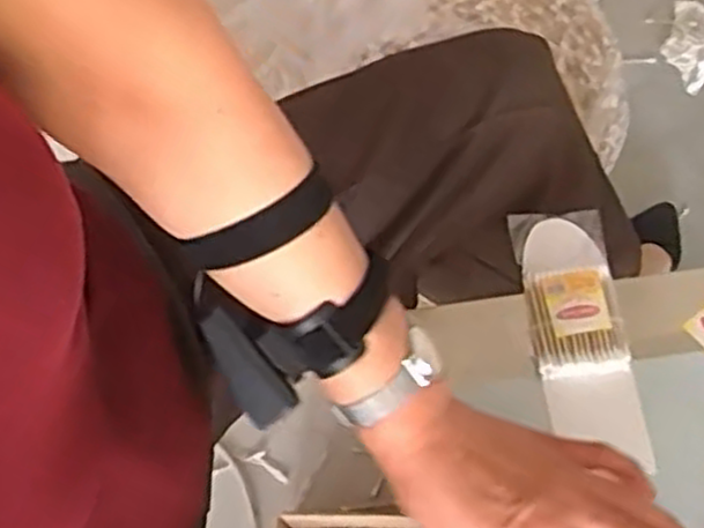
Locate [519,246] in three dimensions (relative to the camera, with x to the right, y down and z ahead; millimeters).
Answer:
(120, -12, 610)

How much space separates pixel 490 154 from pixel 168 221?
276 millimetres

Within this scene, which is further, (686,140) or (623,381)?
(686,140)

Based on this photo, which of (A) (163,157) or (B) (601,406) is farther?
(B) (601,406)

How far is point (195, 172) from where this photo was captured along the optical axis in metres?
0.366

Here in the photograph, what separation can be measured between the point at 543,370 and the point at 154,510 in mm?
271

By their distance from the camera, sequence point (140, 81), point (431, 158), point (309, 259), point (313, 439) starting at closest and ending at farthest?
1. point (140, 81)
2. point (309, 259)
3. point (431, 158)
4. point (313, 439)

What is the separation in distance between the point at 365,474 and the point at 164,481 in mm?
647

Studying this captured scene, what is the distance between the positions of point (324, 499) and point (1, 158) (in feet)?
2.699

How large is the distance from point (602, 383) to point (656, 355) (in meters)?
0.042

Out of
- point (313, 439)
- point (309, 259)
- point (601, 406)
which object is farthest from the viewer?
point (313, 439)

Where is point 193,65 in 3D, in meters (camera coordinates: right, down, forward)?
(-0.064, -0.080, 0.345)

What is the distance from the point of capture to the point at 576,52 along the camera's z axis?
3.092 ft

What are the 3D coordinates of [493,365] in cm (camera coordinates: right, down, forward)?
(9.4, 6.8, 57.0)

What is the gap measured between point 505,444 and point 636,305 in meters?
0.168

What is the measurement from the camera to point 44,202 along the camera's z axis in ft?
0.839

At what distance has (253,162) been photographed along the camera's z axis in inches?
14.68

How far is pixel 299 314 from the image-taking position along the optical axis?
0.412 m

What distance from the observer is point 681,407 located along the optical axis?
21.36 inches

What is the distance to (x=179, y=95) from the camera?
346 millimetres

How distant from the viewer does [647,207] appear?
1100mm

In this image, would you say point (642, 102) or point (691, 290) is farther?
point (642, 102)

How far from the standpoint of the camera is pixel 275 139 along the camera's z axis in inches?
14.87
